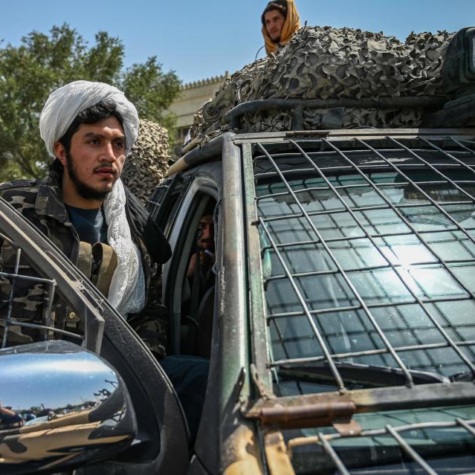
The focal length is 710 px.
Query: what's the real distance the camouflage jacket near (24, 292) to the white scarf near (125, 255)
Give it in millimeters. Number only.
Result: 280
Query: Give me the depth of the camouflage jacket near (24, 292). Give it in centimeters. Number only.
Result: 156.2
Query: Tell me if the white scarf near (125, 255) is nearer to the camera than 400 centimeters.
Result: Yes.
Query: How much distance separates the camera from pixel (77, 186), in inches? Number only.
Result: 70.9
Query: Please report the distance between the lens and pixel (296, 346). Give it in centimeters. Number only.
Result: 128.7
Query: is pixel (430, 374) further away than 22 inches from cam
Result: Yes.
